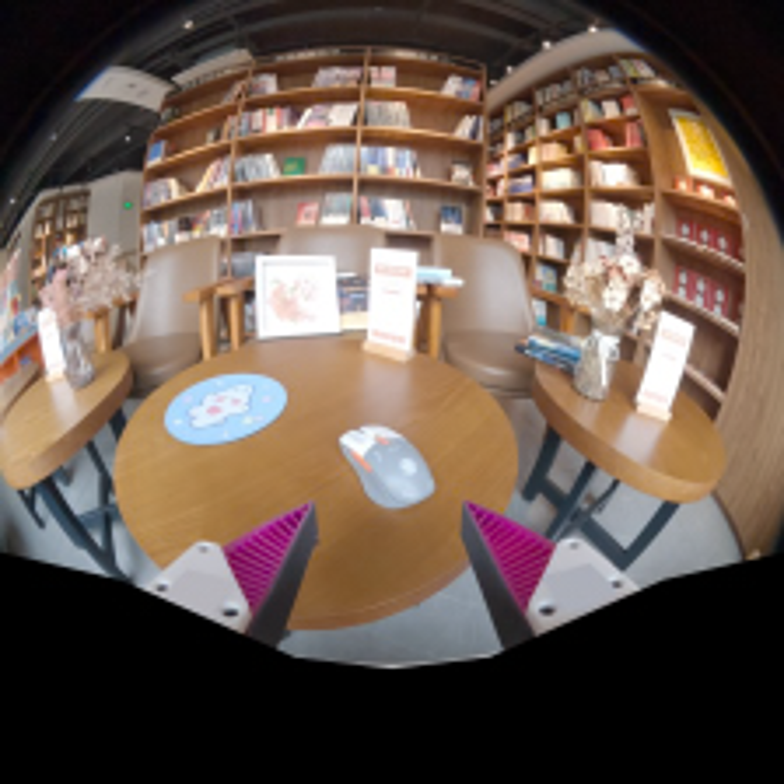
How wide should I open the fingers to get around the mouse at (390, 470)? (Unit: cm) Approximately 6.0 cm
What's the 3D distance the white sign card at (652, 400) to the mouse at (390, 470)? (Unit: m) Approximately 0.584 m
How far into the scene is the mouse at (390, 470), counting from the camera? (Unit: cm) Approximately 28.7 cm
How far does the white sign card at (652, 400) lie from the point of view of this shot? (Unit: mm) Approximately 467 mm
